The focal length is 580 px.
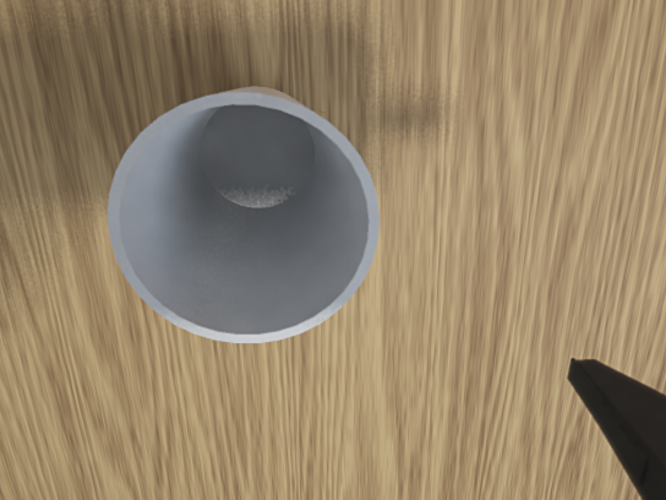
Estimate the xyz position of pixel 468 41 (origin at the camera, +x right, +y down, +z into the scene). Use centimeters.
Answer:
(5.2, -8.1, 22.4)

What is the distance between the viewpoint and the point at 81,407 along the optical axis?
11.00 inches

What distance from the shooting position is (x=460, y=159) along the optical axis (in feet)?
0.800

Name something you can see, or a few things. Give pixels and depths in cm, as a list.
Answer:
- cup (244, 216): 23.3 cm

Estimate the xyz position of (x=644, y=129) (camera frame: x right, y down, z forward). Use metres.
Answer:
(0.130, -0.051, 0.245)

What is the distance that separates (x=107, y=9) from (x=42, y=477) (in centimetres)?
22.8

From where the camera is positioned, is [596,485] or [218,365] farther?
[596,485]

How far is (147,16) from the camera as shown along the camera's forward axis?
21.2cm

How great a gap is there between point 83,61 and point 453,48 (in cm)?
14.0

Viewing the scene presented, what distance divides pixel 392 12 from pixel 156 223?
11.8 cm

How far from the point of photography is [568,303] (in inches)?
10.91

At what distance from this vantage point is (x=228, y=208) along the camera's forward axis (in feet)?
0.764

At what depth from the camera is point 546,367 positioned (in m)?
0.291

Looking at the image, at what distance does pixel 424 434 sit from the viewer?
11.92 inches

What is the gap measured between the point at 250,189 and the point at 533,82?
12.1 centimetres

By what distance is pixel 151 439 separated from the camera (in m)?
0.290

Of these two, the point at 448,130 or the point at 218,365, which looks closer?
the point at 448,130

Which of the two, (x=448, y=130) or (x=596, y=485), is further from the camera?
(x=596, y=485)
